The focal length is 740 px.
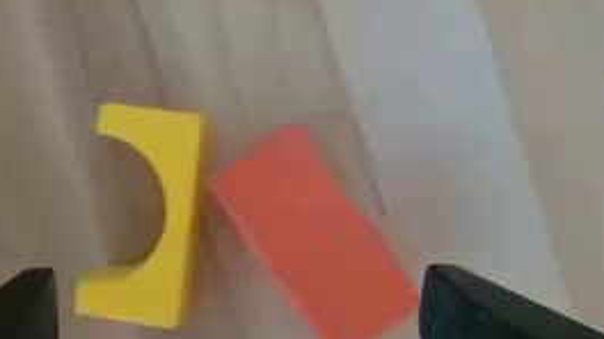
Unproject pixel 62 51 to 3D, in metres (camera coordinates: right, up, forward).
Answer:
(-0.078, 0.038, 0.233)

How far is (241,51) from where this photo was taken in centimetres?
23.4

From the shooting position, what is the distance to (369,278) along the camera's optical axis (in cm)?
20.7

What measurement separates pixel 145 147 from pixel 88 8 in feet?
0.193

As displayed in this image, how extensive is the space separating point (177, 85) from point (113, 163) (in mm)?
32

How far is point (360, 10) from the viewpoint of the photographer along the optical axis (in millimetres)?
235

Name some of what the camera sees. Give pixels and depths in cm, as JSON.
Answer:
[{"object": "red block", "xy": [312, 237], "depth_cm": 20.6}, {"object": "yellow arch block", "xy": [181, 221], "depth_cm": 20.6}]

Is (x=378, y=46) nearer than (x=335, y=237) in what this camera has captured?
No

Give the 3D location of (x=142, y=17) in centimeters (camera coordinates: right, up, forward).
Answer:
(-5.1, 4.9, 23.4)

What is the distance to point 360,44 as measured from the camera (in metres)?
0.235

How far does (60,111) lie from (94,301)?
0.067m

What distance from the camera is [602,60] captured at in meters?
0.237

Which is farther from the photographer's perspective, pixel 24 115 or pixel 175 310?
pixel 24 115

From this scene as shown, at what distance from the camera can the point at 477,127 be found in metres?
0.236

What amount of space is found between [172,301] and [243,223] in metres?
0.030

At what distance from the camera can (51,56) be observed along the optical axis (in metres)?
0.233

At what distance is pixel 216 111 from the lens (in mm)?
234
